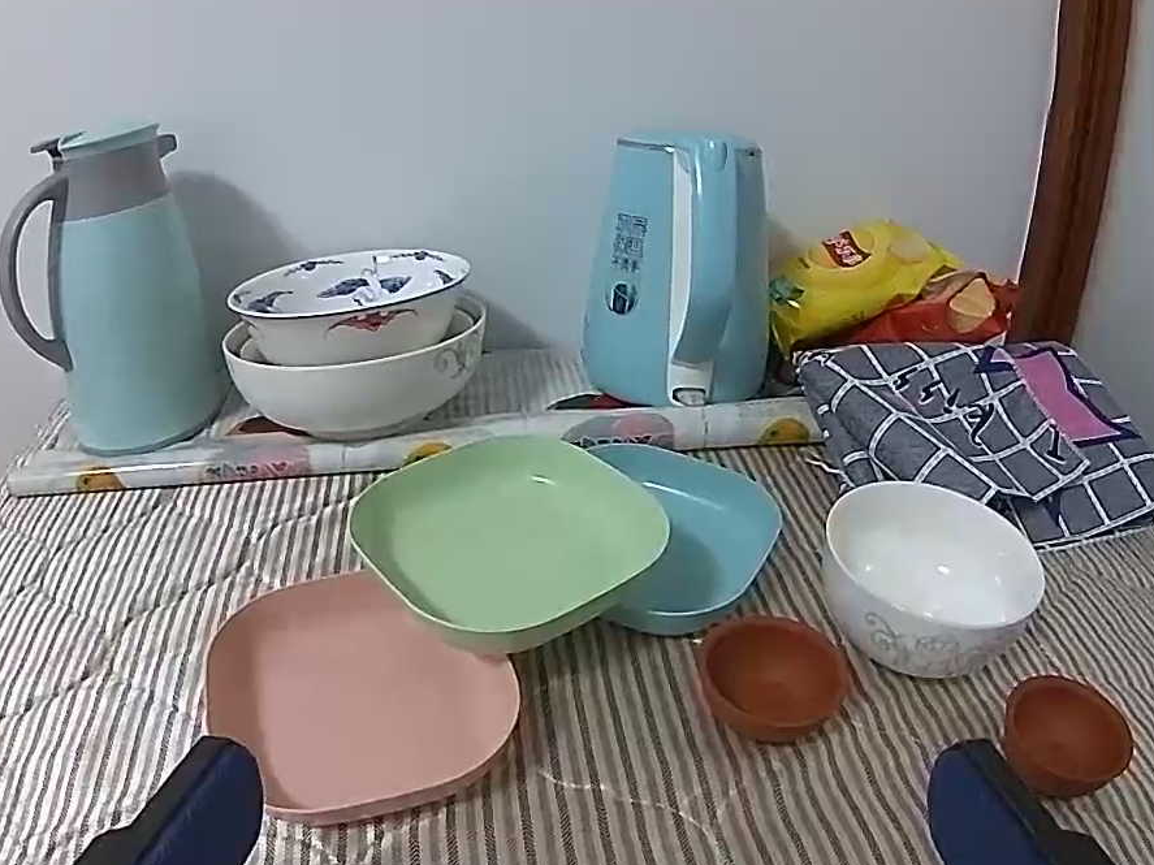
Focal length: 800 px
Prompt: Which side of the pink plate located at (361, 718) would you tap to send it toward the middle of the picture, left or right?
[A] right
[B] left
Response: [B]

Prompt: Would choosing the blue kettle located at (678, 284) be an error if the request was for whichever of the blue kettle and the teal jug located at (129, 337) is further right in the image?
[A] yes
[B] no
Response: [B]

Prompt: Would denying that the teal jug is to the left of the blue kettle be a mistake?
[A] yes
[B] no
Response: [A]

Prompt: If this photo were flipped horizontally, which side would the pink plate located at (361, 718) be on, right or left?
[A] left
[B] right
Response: [B]

